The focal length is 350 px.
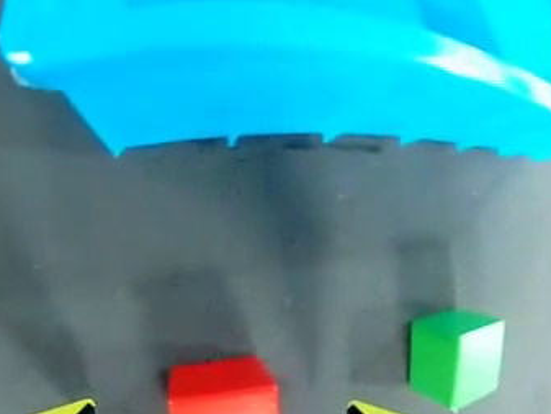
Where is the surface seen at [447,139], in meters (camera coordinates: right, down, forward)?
(0.072, -0.031, 0.130)

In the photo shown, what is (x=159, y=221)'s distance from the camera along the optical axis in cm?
10.4

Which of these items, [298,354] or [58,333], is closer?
[58,333]

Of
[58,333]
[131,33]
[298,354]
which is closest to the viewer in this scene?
[131,33]

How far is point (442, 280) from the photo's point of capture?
0.132 metres

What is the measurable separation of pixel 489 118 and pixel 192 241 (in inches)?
4.14

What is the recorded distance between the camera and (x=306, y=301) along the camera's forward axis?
0.114m

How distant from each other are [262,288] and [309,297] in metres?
0.017

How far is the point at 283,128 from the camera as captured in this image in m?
0.108

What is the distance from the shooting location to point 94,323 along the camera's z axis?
94 mm

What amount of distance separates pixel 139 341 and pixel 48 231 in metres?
0.047

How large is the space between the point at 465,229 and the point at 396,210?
0.041 metres

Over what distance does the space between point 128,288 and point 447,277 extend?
12.6 centimetres

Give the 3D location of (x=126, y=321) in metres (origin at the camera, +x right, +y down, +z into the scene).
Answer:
(-0.047, 0.035, 0.097)

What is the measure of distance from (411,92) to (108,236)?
0.312ft

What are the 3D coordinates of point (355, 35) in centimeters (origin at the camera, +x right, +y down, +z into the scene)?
(1.3, -2.7, 4.9)

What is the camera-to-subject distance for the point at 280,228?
0.376 ft

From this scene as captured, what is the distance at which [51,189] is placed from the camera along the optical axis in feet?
0.313

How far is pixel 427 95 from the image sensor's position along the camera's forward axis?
0.076 m

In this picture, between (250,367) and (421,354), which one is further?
(421,354)

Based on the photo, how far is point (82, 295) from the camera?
94mm

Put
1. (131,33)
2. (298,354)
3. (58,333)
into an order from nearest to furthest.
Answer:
(131,33) → (58,333) → (298,354)

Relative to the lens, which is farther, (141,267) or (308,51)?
(141,267)
